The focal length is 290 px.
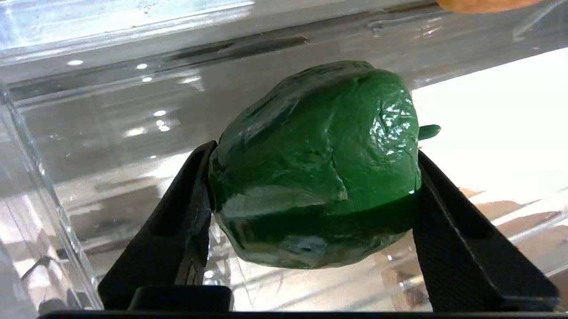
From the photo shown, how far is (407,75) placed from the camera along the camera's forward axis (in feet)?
0.767

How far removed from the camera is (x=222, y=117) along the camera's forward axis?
7.96 inches

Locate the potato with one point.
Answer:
(483,5)

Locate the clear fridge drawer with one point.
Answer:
(132, 111)

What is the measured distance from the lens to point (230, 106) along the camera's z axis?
0.671ft

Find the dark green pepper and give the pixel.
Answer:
(319, 164)
